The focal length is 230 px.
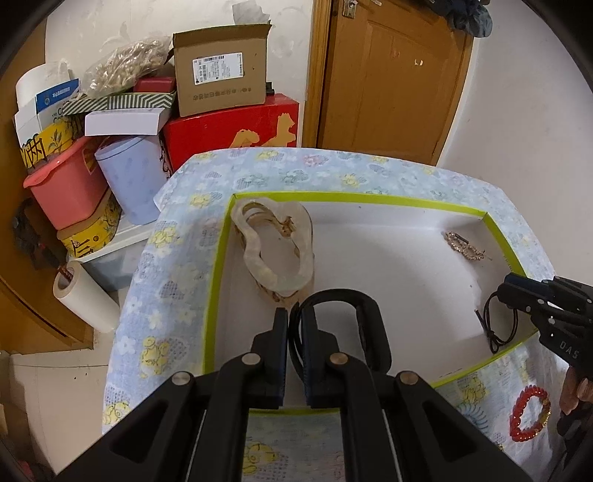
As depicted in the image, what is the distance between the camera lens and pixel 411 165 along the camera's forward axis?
29.8 cm

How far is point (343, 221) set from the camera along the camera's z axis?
7.72 inches

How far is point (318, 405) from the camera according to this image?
0.067 m

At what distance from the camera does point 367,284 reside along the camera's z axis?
6.39 inches

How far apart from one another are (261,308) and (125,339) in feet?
0.344

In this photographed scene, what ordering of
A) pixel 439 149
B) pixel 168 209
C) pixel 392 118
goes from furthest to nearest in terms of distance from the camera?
pixel 439 149, pixel 392 118, pixel 168 209

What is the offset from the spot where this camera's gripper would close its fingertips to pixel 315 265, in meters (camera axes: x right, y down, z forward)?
(0.017, -0.027, 0.040)

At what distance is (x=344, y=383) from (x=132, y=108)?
2.034 ft

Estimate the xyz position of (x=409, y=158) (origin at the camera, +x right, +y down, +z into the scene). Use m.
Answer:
(0.632, -0.523, 1.046)

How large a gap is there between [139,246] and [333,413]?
26.69 inches

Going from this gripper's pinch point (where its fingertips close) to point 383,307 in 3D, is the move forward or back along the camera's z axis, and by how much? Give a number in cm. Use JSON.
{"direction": "forward", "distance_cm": 2.0}

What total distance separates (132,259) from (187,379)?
70.6 cm

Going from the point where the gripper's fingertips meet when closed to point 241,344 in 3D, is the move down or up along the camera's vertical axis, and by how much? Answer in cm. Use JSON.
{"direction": "down", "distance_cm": 2.0}

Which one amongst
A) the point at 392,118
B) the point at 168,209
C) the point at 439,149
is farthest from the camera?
the point at 439,149

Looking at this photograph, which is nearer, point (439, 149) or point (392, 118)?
point (392, 118)

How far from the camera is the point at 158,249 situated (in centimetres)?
17.3

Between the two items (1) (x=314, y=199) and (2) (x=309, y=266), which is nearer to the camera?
(2) (x=309, y=266)

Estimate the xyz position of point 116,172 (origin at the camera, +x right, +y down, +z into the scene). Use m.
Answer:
(-0.439, -0.205, 0.412)

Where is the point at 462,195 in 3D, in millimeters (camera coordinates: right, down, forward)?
(259, -91, 270)

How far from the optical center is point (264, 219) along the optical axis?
0.595 ft

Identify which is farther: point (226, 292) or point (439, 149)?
point (439, 149)

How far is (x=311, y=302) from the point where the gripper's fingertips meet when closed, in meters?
0.013

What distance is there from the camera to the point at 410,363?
12.4 centimetres

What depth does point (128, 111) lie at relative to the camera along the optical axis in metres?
0.337

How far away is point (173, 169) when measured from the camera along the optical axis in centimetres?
56.6

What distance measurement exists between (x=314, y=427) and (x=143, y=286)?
15.5 centimetres

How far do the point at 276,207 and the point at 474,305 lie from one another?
19.0 centimetres
